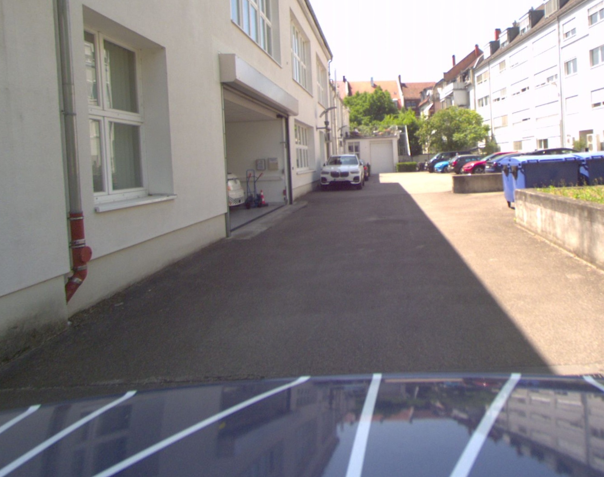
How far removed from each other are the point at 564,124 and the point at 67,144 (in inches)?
1419

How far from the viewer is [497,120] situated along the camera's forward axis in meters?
43.9

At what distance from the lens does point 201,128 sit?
304 inches

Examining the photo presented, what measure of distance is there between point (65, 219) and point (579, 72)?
34.8m

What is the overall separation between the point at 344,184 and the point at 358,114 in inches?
2087

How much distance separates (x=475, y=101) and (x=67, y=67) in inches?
2142

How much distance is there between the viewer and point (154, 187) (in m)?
6.69

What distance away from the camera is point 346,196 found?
17.0 m

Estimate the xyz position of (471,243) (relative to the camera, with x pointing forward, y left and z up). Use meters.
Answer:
(7.13, -3.07, -0.12)

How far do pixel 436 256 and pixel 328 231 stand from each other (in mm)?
3499

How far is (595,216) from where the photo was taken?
4899 mm

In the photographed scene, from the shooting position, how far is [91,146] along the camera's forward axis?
5.55 metres

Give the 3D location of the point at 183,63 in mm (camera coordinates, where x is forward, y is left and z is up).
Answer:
(6932, 1952, 2925)

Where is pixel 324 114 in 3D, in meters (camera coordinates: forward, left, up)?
(23.50, -1.29, 7.27)

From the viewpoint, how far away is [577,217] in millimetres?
4918

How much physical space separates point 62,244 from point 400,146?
46315mm

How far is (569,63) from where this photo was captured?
28.9 meters

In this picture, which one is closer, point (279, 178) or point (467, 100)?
point (279, 178)

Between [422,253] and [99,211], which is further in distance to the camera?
[422,253]

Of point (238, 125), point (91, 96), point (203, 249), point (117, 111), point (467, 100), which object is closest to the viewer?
point (91, 96)

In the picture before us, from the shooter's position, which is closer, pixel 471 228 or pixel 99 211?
pixel 99 211

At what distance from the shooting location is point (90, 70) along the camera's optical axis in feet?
18.1

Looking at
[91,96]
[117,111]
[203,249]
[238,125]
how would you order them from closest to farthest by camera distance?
[91,96] → [117,111] → [203,249] → [238,125]
